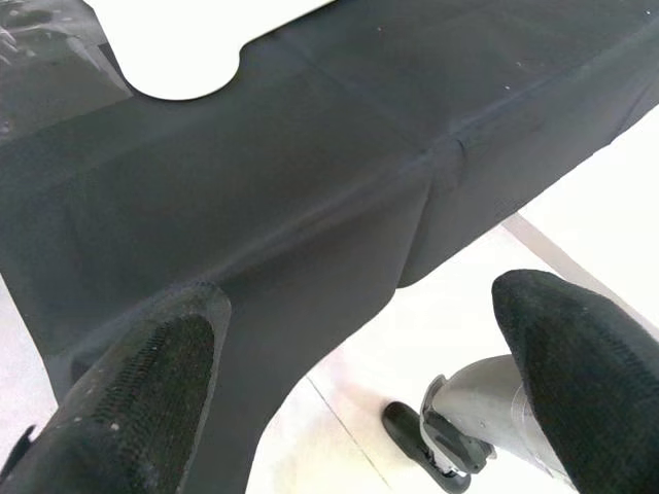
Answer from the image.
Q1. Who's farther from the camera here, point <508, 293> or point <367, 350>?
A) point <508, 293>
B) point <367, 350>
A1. B) point <367, 350>

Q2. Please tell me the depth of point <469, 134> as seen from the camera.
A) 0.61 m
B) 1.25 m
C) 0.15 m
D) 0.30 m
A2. D) 0.30 m

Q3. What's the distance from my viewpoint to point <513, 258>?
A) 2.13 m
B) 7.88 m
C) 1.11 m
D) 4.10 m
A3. C) 1.11 m

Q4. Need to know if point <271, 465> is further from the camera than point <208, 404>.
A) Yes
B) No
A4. A) Yes

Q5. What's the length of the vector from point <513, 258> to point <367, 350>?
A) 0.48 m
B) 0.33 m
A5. A) 0.48 m

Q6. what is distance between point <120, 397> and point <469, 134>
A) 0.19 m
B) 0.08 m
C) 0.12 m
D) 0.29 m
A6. D) 0.29 m

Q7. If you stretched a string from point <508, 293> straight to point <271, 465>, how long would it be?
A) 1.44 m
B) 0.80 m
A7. B) 0.80 m

